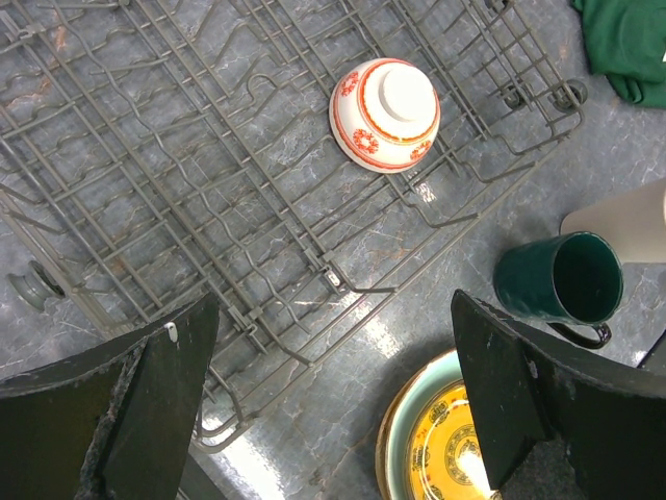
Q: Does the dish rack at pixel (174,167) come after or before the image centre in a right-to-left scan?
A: After.
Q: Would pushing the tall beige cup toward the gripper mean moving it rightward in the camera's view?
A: No.
